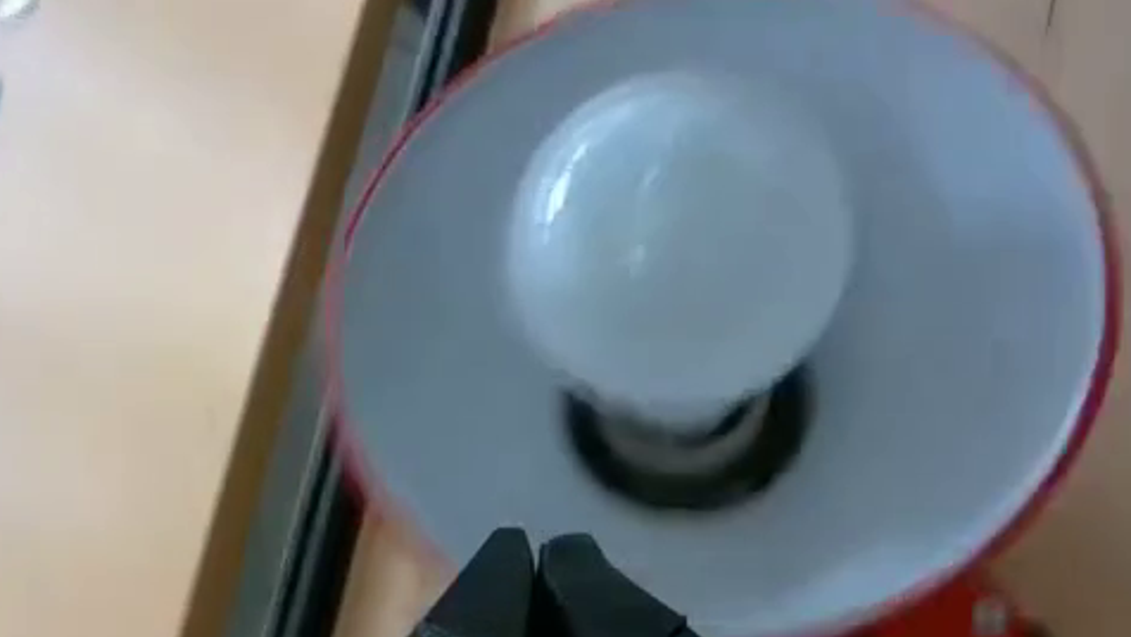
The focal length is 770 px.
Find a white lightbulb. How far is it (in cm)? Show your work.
Position in the image: (683, 222)
Edge pixels: (565, 374), (794, 110)
Apparent size = √((794 - 565)² + (374 - 110)²) = 349 px
Physical size ≈ 5.1 cm
Depth = focal length · physical size / apparent size = 770 · 5.1 / 349 = 11.3 cm
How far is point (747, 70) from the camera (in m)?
0.14
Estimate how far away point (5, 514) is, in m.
0.58
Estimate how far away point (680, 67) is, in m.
0.14
